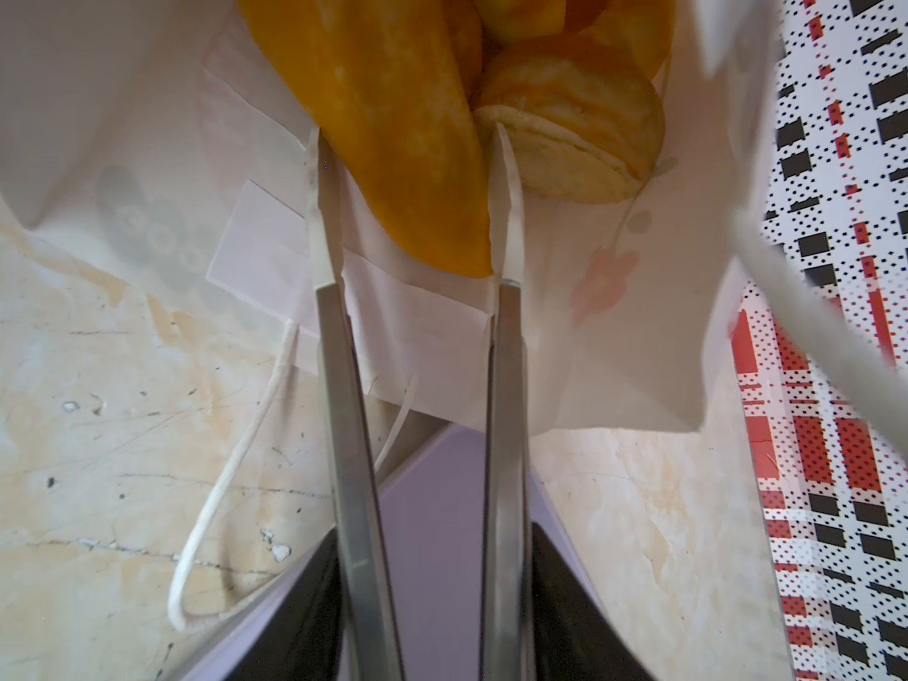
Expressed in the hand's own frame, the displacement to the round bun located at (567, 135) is 5 cm right, 9 cm up and 8 cm forward.
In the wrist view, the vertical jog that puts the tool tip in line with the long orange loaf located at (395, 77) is 10 cm up.
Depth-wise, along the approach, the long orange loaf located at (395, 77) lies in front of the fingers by 8 cm.
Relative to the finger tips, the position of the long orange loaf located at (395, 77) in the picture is higher.
